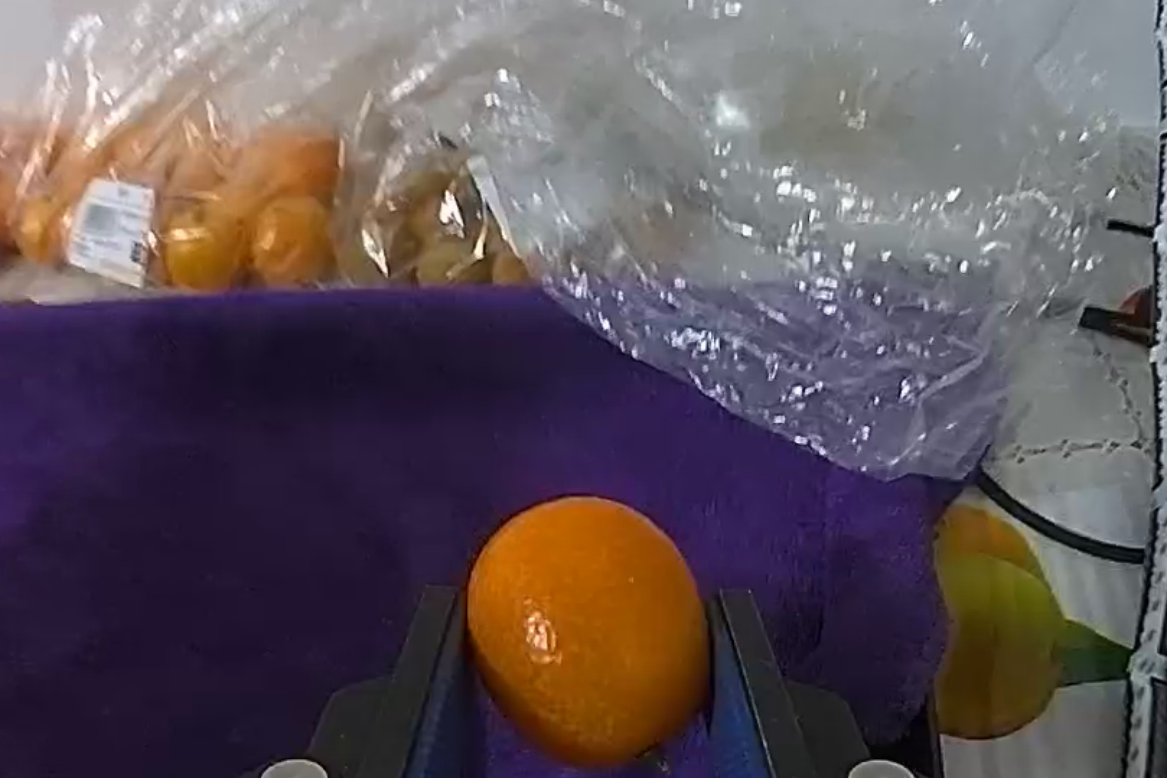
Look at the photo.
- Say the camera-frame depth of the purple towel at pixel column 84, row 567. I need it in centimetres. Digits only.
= 22
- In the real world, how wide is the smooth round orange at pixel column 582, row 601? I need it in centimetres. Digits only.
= 3
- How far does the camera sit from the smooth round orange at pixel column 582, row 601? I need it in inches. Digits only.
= 4
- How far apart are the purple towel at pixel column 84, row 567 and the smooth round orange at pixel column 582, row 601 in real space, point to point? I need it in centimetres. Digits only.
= 18
